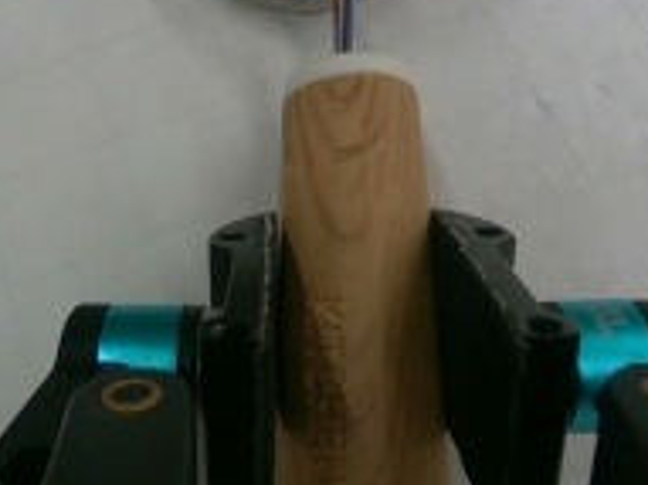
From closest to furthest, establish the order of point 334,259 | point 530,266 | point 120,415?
point 120,415 → point 334,259 → point 530,266

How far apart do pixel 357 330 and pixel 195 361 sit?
0.02 m

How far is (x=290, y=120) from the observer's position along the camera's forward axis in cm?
10.2

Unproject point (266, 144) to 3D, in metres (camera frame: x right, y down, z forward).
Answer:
(-0.010, -0.017, 0.129)

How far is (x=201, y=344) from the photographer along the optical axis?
2.80 inches

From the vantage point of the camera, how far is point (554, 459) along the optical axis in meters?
0.07

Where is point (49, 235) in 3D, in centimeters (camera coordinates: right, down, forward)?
(-4.7, -0.1, 12.3)

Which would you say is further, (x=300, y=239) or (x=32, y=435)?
(x=300, y=239)

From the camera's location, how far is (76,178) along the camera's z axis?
12.6 centimetres

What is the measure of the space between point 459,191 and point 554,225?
1.6cm

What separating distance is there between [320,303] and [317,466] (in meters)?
0.02

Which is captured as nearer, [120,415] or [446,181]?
[120,415]

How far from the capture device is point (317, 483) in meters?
0.08

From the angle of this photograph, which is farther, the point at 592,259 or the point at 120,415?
the point at 592,259

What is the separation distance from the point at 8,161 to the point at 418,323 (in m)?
0.08

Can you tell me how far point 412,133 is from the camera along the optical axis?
0.328 ft

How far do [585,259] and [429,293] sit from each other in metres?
0.04

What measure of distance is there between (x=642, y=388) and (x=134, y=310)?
0.05 m

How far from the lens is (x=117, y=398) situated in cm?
6.7

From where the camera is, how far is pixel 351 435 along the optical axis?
8.5 centimetres

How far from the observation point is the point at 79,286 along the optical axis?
0.12m

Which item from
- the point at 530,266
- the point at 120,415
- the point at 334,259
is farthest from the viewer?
the point at 530,266

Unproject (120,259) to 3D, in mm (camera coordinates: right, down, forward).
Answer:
(-34, 3, 121)
